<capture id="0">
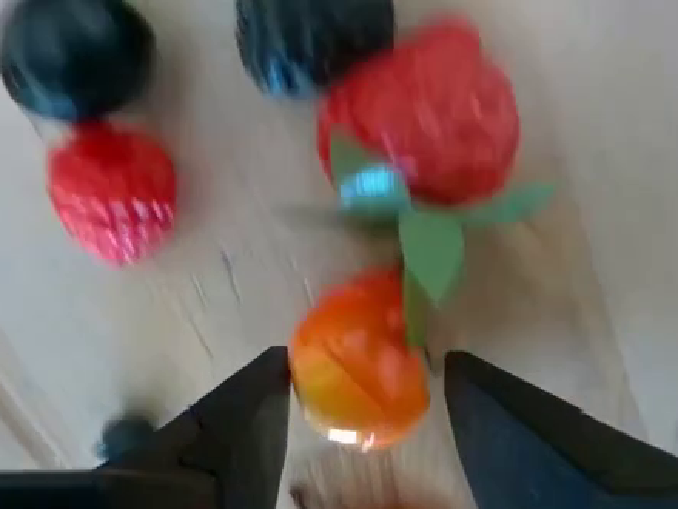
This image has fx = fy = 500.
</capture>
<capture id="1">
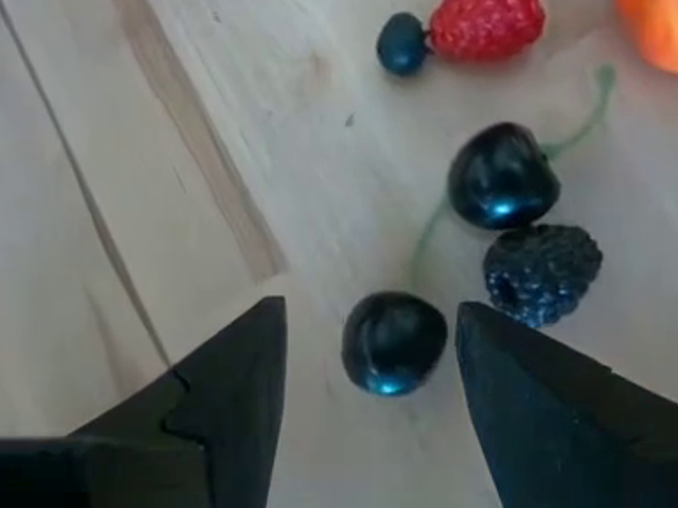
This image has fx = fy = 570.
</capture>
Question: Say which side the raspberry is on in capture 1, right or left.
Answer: right

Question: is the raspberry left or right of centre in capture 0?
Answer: left

